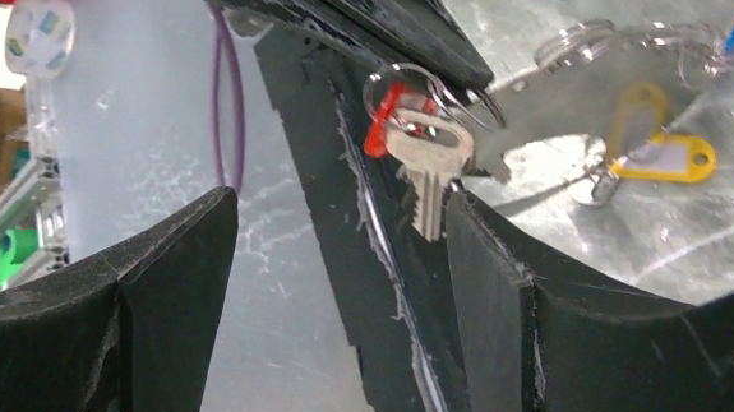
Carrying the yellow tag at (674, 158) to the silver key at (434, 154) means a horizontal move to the left in the frame.
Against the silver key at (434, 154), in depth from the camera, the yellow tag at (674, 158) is farther.
